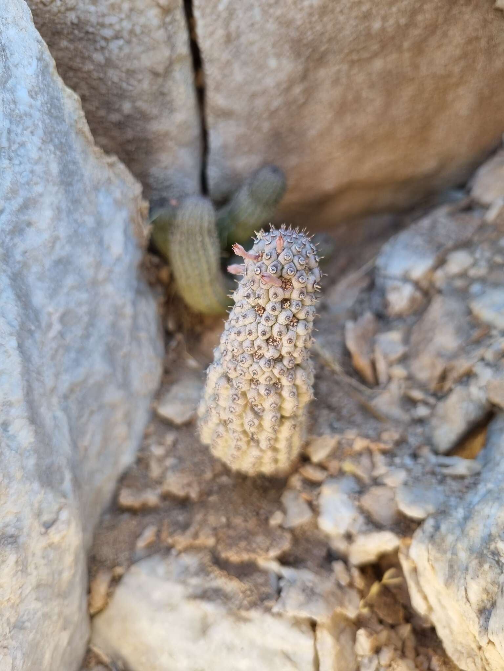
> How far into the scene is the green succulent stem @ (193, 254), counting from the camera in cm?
Around 37.5 centimeters
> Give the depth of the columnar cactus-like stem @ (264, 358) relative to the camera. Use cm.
Around 30.6 centimeters
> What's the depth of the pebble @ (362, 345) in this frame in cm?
Around 39.7 centimeters
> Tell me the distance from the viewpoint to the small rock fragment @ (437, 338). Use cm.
Around 37.7 centimeters
